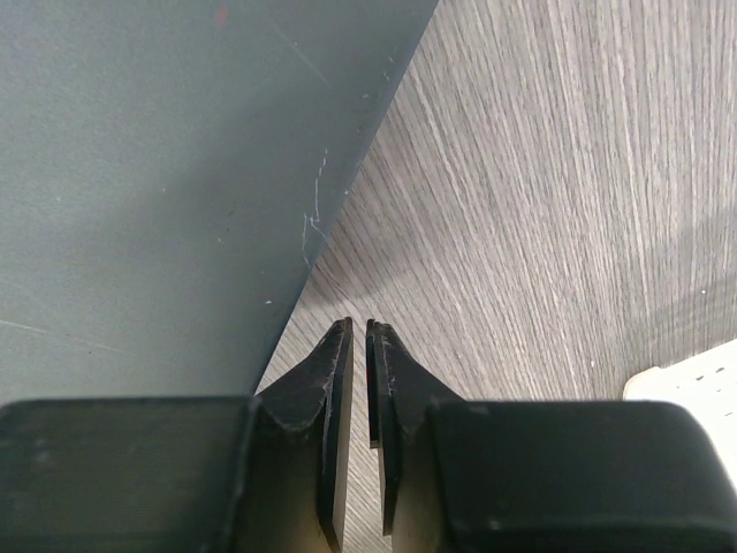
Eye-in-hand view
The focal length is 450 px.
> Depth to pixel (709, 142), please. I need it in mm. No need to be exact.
174 millimeters
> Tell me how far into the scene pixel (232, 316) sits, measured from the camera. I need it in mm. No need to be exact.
103 millimeters
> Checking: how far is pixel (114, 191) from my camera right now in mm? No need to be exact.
83 millimeters
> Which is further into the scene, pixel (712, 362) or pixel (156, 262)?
pixel (712, 362)
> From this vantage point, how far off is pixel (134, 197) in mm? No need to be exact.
84 millimeters
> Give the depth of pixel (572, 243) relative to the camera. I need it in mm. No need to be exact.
180 millimeters
